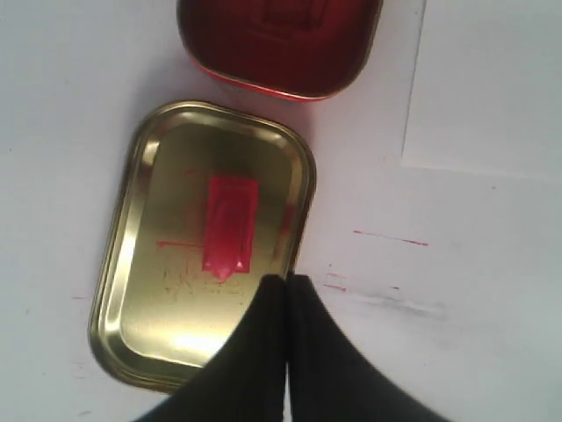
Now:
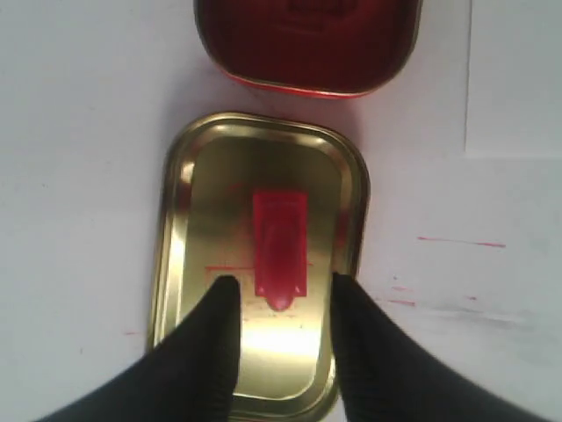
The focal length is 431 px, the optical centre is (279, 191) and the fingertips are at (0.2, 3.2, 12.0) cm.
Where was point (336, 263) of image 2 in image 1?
[279, 249]
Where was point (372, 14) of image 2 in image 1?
[334, 31]
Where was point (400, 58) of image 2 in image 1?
[353, 72]
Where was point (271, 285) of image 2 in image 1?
[217, 259]
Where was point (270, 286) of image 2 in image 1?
[216, 260]
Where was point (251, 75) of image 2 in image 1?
[222, 69]
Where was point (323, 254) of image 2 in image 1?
[268, 240]
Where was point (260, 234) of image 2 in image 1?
[212, 213]
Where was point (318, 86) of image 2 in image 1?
[281, 87]
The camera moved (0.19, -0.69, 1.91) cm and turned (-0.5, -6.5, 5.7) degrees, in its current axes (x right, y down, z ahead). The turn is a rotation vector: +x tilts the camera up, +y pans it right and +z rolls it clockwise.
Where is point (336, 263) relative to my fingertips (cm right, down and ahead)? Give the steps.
Match in image 1: (279, 249)
Lens distortion: small
Corrected for the turn = (279, 249) rotated by (0.5, 6.5, -5.7) degrees = (334, 243)
Parallax in y = 243 - 263 = -20 px
Pixels from centre = 243 - 191 = 52 px
Depth = (focal length * move down - pixels from centre * move ahead) / parallax = (431 * (-0.69) - 52 * 1.91) / (-20) = (-297.39 - 99.32) / (-20) = -396.71 / (-20) = 19.8 cm
Right of the camera = (x - centre x) * depth / focal length = (336 - 279) * 19.8 / 431 = 2.6 cm
Down from the camera = (y - centre y) * depth / focal length = (263 - 191) * 19.8 / 431 = 3.3 cm
From the fingertips = (right, down, depth) - fingertips = (2.6, 3.3, 19.8) - (0.2, 3.2, 12.0) = (2.4, 0.1, 7.8) cm
Between the fingers? no
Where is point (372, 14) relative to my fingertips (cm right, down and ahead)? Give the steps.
Match in image 1: (334, 31)
Lens distortion: small
Corrected for the turn = (334, 31) rotated by (0.5, 6.5, -5.7) degrees = (368, 16)
Parallax in x = 368 - 372 = -4 px, too small to triangulate
Depth by eye ~ 17.0 cm
Right of the camera = (x - centre x) * depth / focal length = (372 - 279) * 17.0 / 431 = 3.7 cm
Down from the camera = (y - centre y) * depth / focal length = (14 - 191) * 17.0 / 431 = -7.0 cm
From the fingertips = (right, down, depth) - fingertips = (3.7, -7.0, 17.0) - (0.2, 3.2, 12.0) = (3.5, -10.2, 5.0) cm
Between the fingers? no
